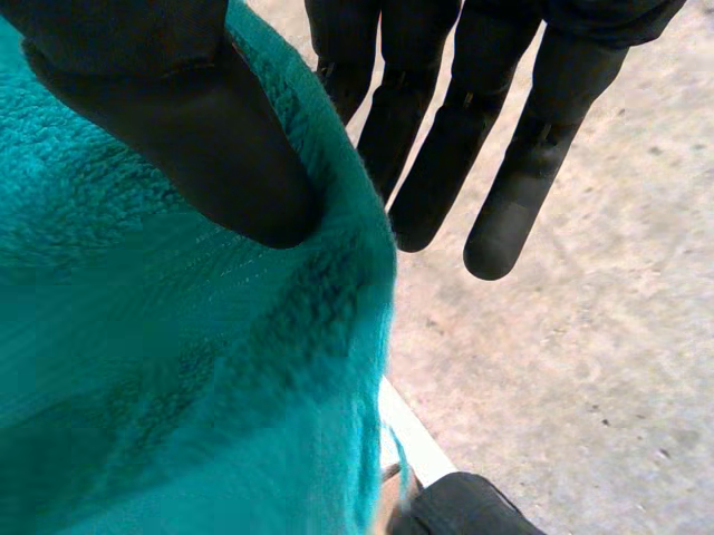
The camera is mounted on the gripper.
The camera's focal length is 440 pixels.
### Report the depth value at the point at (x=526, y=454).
About 23.2 in.

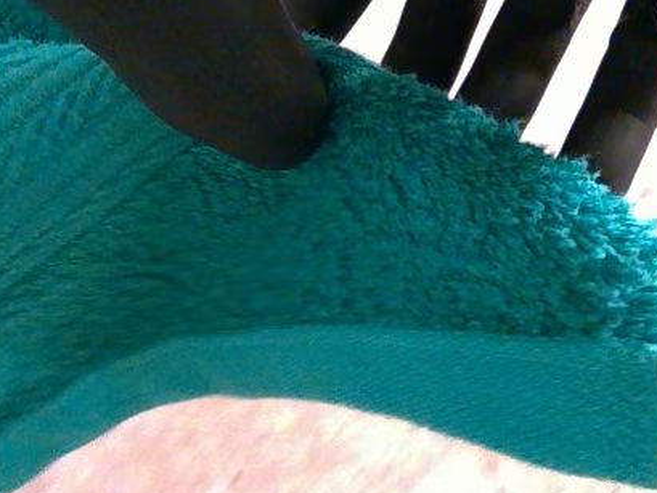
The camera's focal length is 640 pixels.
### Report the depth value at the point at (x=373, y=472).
About 20.5 in.

